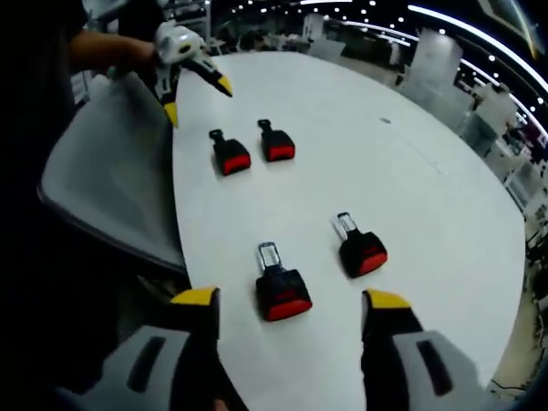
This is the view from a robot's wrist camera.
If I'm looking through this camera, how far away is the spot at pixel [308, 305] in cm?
approx. 17.2cm

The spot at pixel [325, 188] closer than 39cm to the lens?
yes

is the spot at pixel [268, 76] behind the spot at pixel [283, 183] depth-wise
yes

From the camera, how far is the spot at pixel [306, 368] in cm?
approx. 14.1cm

